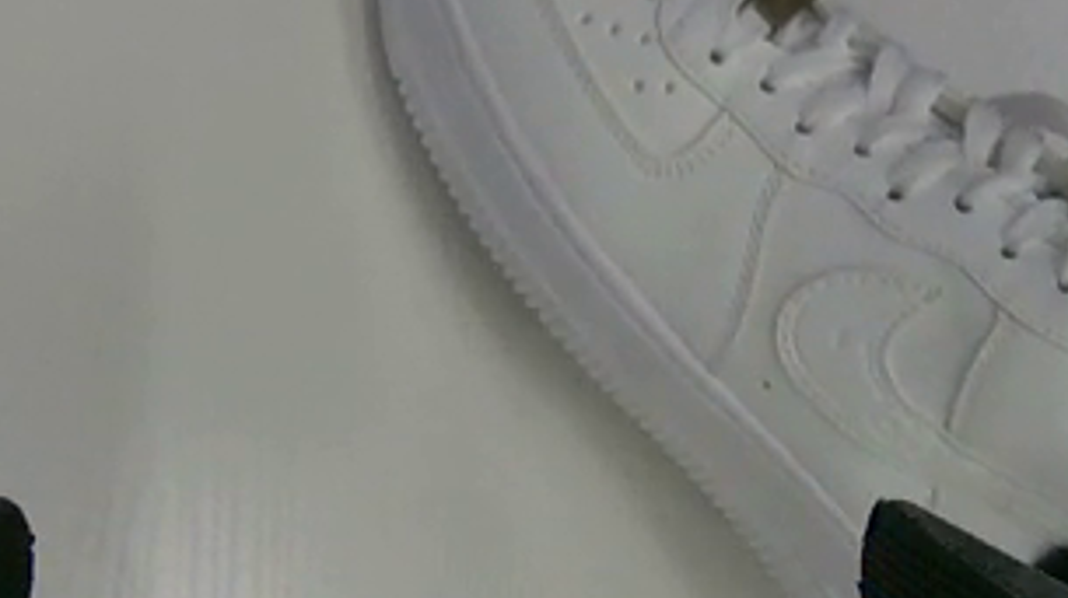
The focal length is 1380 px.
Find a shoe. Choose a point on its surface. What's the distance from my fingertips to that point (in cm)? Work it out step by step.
Where the fingertips would meet: pixel (441, 553), depth ≈ 14.9 cm
Shoe: pixel (863, 288), depth ≈ 31.4 cm
Ahead = object depth - fingertip depth = 31.4 - 14.9 = 16.5 cm
Right of the fingertips ≈ 9.3 cm
Down from the fingertips ≈ -4.0 cm
Distance = sqrt(ahead^2 + right^2 + down^2) = sqrt(16.5^2 + 9.3^2 + (-4.0)^2) = 19.4 cm
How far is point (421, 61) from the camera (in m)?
0.333
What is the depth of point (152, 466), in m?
0.303
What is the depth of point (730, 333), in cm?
32.0
